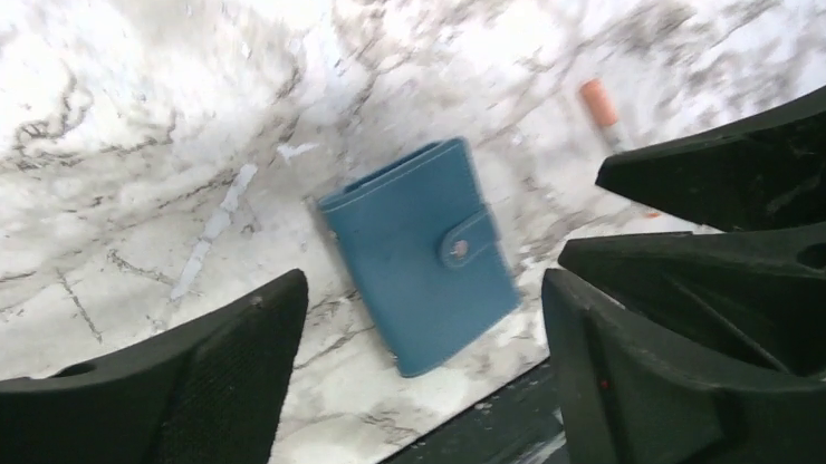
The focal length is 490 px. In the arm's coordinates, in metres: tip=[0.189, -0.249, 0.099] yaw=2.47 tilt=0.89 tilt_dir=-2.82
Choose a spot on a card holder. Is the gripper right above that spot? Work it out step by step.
Card holder: at (409, 219)
Spot straight below the gripper: (318, 231)
Error right in the picture ≈ 0.038 m
Error up in the picture ≈ 0.005 m
Picture right, in the arm's axes = (cos(yaw), sin(yaw)) = (cos(2.47), sin(2.47)) = (-0.783, 0.622)
Picture up, in the arm's axes = (-sin(yaw), cos(yaw)) = (-0.622, -0.783)
Move = error right × picture right + error up × picture up = 0.038 × (-0.783, 0.622) + 0.005 × (-0.622, -0.783) = (-0.033, 0.020) m
New position = tip + move = (0.189, -0.249) + (-0.033, 0.020) = (0.156, -0.229) m
Distance to move = √((-0.033)² + 0.020²) = 0.039 m
Lined up (within 0.02 m)? 0.039 ≥ 0.02, so no
